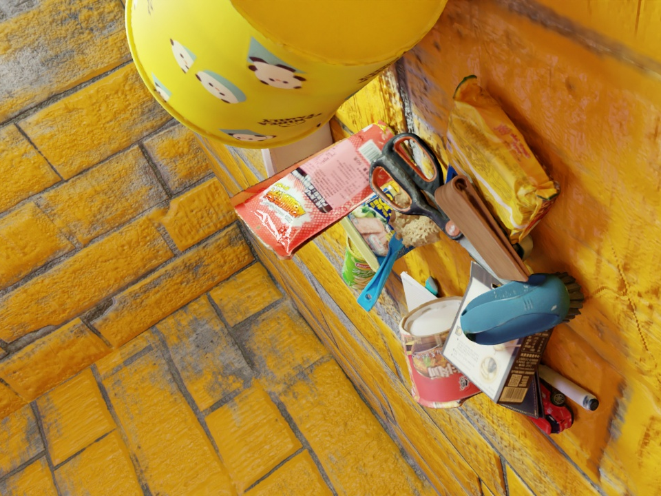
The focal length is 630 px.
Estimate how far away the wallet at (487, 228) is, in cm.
61.1
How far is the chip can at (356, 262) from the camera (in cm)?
112.7
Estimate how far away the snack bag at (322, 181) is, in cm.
76.9
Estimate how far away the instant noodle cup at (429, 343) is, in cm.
87.8
